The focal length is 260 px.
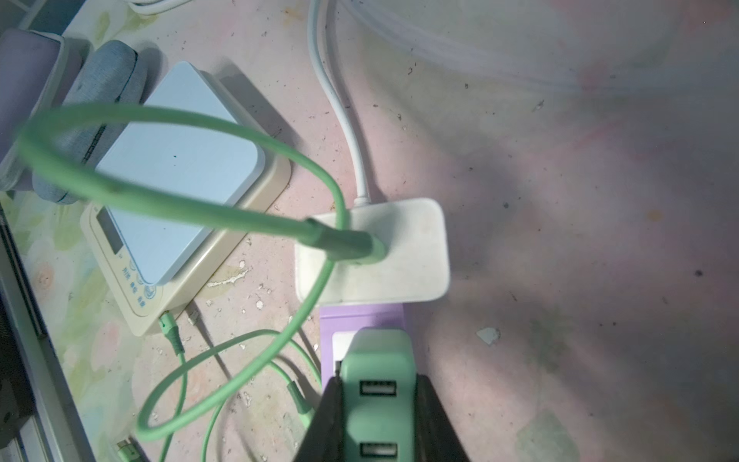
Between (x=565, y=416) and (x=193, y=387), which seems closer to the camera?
(x=565, y=416)

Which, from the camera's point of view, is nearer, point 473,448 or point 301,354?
point 473,448

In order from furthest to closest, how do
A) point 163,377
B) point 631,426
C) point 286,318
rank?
1. point 163,377
2. point 286,318
3. point 631,426

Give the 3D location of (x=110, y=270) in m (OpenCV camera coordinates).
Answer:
(-0.222, 0.025, 0.219)

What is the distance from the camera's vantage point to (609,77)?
0.159 m

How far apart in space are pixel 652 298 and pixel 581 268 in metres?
0.034

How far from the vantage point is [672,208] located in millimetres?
141

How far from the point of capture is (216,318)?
208 mm

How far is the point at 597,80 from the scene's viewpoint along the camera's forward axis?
0.161m

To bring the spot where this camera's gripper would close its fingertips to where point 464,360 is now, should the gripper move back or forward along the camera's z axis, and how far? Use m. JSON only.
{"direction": "forward", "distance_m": 0.061}

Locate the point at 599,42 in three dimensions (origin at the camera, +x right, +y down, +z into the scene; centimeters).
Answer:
(14.3, -11.6, 16.4)

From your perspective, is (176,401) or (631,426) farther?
(176,401)

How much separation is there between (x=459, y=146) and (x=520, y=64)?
2.54 inches

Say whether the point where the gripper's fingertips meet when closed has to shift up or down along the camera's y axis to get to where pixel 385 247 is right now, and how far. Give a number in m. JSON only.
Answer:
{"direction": "up", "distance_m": 0.048}

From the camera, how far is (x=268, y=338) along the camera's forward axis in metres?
0.192

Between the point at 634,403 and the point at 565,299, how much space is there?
0.181ft

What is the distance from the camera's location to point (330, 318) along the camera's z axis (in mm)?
139

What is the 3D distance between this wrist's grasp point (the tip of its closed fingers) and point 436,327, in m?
0.078

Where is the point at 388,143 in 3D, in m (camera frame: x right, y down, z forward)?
(0.011, -0.066, 0.191)

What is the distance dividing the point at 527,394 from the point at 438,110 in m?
0.175

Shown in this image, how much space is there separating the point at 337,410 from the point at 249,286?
154 mm

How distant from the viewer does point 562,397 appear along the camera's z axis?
0.462ft

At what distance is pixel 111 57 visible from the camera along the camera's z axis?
0.244m

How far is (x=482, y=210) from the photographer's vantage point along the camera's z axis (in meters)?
0.166

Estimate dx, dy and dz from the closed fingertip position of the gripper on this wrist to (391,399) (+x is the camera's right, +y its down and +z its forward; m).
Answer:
(0.005, -0.004, -0.014)

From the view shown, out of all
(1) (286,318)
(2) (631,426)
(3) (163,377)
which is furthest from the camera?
(3) (163,377)

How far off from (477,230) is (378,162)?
8.2 centimetres
